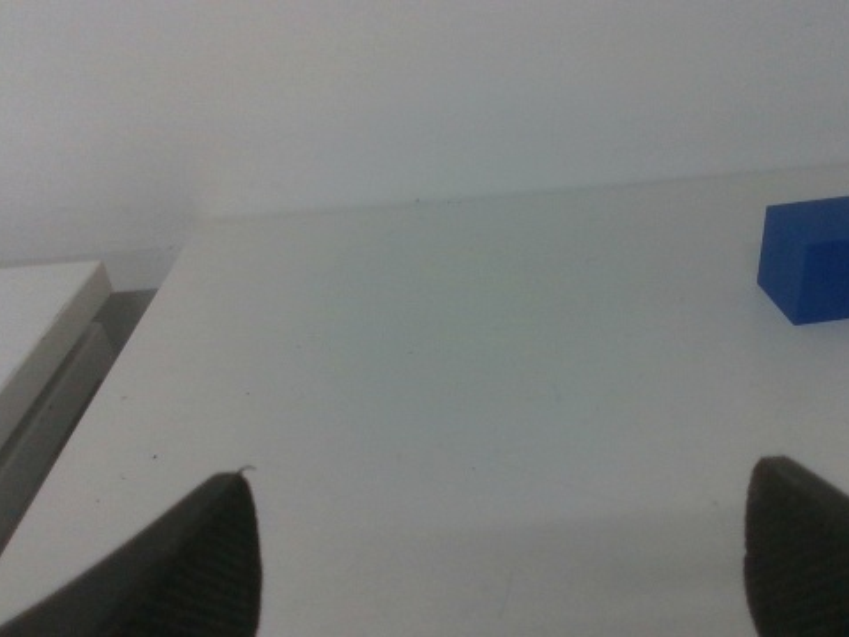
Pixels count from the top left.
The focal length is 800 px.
Q1. I need to center on the blue cube. Shift left or right?
A1. right

Q2. Tell me whether the jaws would still fall short of the blue cube once pushed 60 cm along their axis. (yes/no)
A2. no

